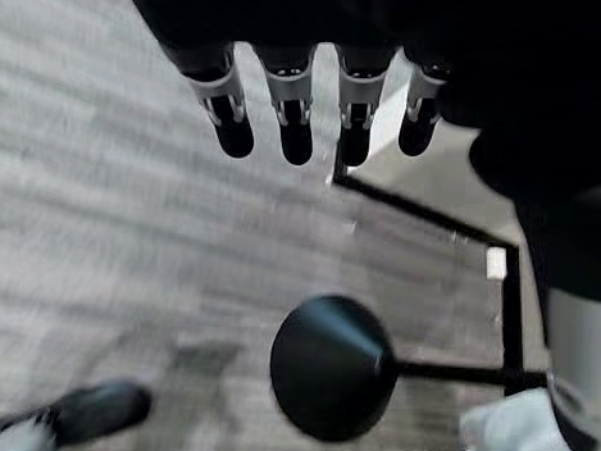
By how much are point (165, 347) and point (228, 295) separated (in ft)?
0.38

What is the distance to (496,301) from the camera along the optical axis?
0.81m

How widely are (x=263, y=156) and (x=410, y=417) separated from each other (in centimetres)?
54.9

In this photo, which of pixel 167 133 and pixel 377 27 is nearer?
pixel 377 27

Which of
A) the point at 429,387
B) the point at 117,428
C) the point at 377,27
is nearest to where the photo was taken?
the point at 377,27

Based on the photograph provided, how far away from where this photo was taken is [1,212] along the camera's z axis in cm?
59.3

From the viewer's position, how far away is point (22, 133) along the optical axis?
24.76 inches

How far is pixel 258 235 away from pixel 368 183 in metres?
0.24

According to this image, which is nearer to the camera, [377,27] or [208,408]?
[377,27]

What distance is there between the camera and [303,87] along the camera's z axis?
16.8 cm

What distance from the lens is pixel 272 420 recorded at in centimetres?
62.9

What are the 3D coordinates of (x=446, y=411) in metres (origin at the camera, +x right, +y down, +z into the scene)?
(0.280, 0.359, 0.727)

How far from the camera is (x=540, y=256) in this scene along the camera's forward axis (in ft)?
0.25

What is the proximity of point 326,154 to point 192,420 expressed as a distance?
0.50m

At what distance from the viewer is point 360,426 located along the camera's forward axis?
2.161ft

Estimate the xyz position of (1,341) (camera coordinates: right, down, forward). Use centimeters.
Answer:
(-37.3, 14.8, 55.2)

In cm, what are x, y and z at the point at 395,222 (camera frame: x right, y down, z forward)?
(19.0, -0.7, 78.5)

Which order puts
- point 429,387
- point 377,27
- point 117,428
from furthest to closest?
point 429,387
point 117,428
point 377,27

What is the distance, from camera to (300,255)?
2.354 ft

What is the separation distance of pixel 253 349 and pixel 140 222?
26.1 centimetres

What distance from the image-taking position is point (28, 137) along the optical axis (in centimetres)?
63.0

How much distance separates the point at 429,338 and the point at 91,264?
0.59 m
